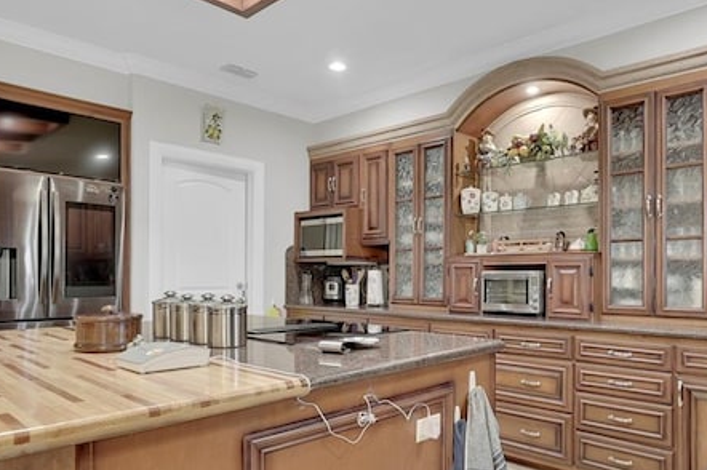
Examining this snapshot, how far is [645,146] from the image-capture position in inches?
117

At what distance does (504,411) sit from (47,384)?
2.74m

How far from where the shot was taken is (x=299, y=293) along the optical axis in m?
5.33

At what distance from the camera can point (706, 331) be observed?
8.44 feet

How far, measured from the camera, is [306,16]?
3.55 metres

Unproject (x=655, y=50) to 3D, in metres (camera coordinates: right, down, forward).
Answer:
(1.82, -1.12, 3.05)

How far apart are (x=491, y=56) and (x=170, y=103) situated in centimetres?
259

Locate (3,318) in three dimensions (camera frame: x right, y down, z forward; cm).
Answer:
(-222, 55, 365)

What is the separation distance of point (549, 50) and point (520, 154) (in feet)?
2.39

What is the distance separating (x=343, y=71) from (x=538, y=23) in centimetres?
164

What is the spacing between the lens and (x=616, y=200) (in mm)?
3125

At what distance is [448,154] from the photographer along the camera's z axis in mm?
4116

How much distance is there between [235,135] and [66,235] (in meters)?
1.65

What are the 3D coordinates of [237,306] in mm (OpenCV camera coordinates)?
(-386, 245, 1840)

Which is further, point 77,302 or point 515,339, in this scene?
point 77,302

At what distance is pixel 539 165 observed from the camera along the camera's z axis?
12.7 feet

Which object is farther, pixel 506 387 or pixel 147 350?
pixel 506 387

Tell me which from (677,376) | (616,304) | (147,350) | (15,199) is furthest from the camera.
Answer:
(15,199)

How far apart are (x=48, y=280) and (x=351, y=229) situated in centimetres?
226

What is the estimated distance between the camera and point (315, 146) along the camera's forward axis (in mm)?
5402

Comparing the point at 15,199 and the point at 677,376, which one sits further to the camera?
the point at 15,199

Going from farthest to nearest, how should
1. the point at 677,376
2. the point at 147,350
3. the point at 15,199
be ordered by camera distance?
the point at 15,199 > the point at 677,376 > the point at 147,350

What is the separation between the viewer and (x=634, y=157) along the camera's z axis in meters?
3.07
